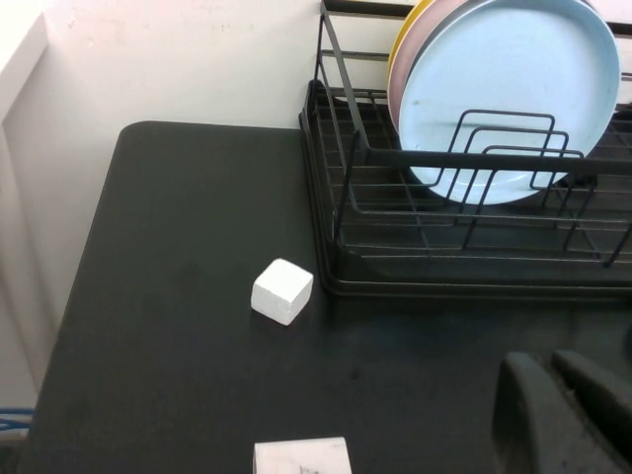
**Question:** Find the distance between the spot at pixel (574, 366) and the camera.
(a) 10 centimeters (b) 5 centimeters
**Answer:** a

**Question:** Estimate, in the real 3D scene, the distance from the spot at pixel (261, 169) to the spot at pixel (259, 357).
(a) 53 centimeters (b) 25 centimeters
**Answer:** b

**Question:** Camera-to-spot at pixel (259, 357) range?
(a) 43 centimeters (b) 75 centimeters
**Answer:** a

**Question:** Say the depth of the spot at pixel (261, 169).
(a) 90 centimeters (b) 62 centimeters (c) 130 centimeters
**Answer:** b

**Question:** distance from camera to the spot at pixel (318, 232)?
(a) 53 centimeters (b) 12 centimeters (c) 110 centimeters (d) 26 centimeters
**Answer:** a

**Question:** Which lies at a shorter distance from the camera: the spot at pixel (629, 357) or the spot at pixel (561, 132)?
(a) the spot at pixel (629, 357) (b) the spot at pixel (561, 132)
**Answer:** a

